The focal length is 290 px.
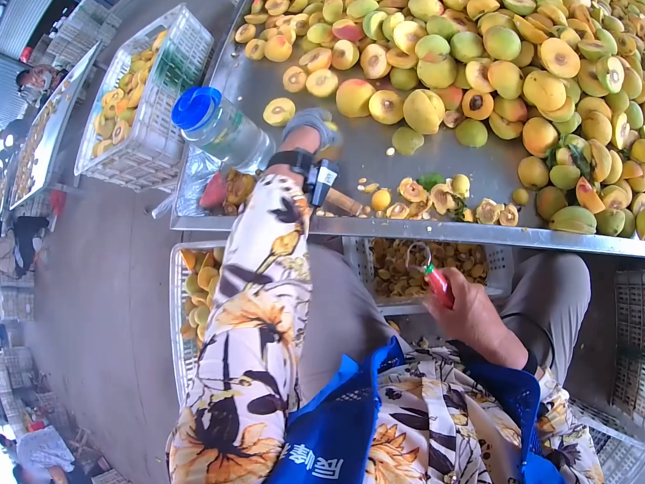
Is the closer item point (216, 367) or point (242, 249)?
point (216, 367)

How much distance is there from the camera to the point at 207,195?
1.641 ft

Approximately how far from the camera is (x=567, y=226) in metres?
0.297

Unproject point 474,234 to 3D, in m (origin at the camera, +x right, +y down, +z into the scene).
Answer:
(0.207, -0.012, 0.352)

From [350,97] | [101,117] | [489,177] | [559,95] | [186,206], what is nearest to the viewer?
[559,95]

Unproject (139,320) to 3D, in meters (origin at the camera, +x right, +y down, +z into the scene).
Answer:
(-0.917, 0.369, 1.171)

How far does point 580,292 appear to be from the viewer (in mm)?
285

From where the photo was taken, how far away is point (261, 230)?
289 mm

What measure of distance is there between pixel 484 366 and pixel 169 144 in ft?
2.589

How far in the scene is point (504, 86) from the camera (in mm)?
326

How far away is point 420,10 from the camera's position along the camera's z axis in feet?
1.234

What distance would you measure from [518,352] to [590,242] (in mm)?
218

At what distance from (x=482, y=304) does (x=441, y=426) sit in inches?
6.37

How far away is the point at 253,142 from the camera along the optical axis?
0.510 meters

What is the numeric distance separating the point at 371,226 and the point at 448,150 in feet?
0.631

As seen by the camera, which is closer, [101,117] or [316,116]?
[316,116]

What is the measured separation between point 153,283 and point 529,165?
1.394 metres

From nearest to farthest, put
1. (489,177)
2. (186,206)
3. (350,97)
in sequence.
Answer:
(489,177)
(350,97)
(186,206)

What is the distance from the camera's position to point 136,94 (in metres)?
0.527

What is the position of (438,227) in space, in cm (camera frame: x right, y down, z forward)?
(15.8, -2.0, 37.0)

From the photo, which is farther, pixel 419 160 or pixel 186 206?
pixel 186 206

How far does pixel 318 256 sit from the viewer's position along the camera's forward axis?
16.14 inches

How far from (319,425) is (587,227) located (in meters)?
0.418
